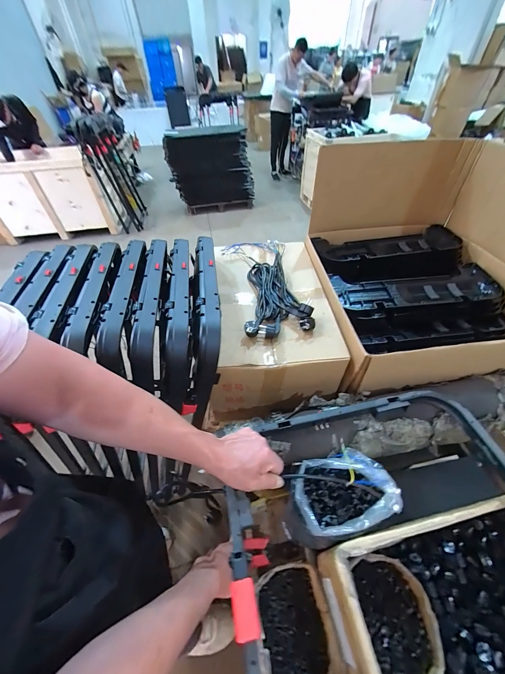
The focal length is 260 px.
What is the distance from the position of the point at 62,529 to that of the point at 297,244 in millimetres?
912

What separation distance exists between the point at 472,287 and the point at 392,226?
1.167ft

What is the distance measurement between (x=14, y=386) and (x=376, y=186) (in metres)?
0.99

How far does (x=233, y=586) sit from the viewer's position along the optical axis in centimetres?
33.6

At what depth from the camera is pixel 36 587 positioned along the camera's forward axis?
0.925 ft

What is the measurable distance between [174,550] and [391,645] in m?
0.96

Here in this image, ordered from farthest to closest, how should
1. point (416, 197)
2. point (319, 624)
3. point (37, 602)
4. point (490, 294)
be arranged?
point (416, 197) > point (490, 294) > point (319, 624) > point (37, 602)

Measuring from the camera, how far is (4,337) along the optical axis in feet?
0.84

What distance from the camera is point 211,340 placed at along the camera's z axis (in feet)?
1.78

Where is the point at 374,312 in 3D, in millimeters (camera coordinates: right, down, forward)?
(335, -68, 705)

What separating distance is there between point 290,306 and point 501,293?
591 mm

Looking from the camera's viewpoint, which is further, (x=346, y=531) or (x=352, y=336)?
(x=352, y=336)

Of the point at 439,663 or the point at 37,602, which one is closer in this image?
the point at 37,602

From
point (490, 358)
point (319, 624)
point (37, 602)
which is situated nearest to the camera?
point (37, 602)

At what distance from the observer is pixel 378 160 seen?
724 millimetres

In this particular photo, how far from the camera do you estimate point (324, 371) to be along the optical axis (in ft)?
1.97

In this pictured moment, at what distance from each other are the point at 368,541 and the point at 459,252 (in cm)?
87.0

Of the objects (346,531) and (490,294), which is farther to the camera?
(490,294)

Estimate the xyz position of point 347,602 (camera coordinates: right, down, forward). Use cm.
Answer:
(14.0, 39.0, 37.8)

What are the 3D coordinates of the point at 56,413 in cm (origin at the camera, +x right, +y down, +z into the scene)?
(-23.5, 9.1, 30.7)

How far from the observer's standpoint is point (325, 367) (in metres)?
0.59

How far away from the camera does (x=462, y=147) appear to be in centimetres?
72.3

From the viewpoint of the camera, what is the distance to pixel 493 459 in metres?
0.46
